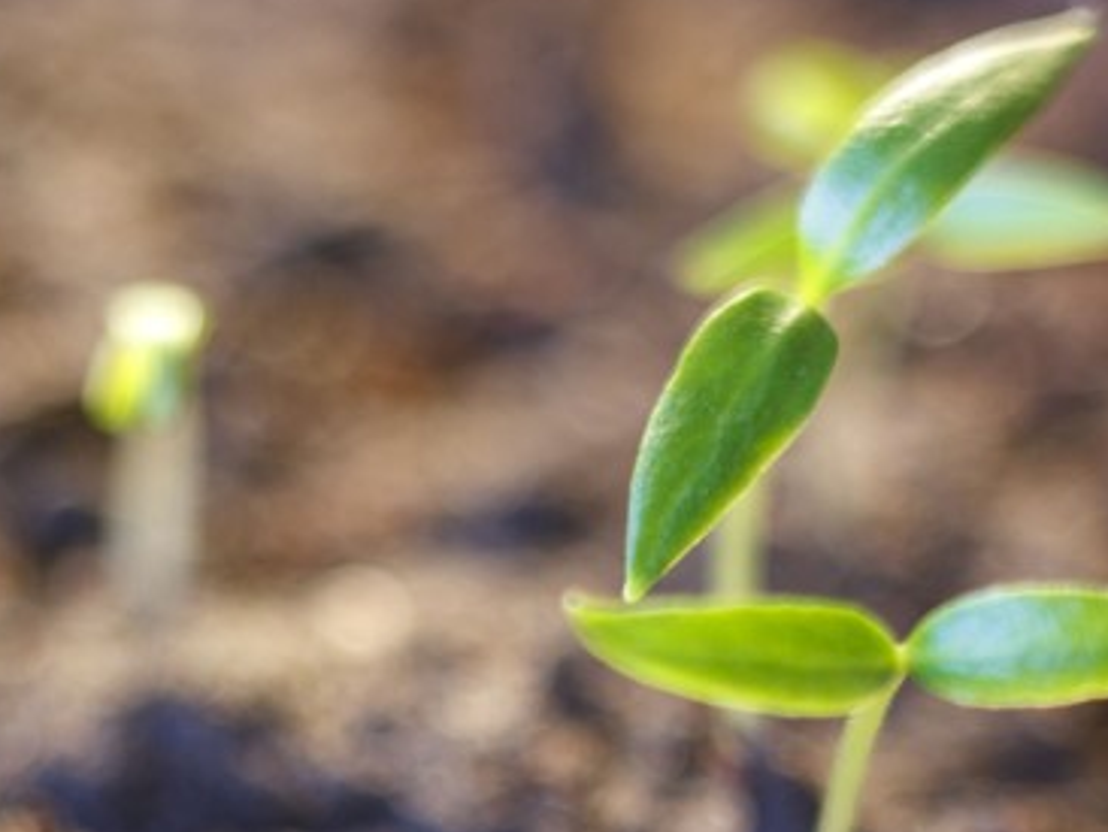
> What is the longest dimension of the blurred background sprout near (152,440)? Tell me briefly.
close to 21 millimetres
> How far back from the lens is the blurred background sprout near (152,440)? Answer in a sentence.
The camera is 219 millimetres from the blurred background sprout near (152,440).
